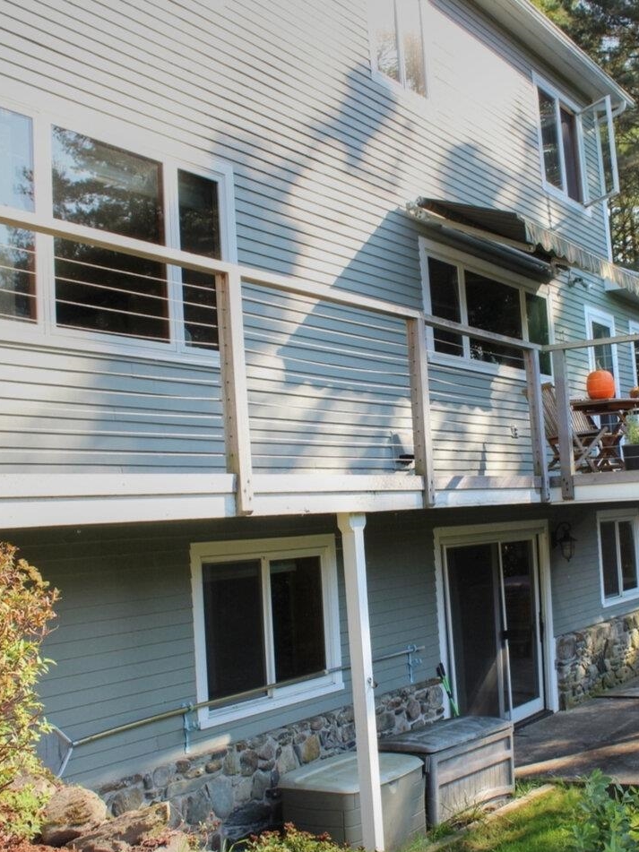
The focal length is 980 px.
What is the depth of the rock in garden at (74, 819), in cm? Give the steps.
Opposite edges: (41, 815), (109, 815)
Real span ≈ 31.8 cm
Apparent span = 109 − 41 = 68 px
Depth = focal length × real span ÷ apparent span = 980 × 31.8 ÷ 68 = 458.3 cm
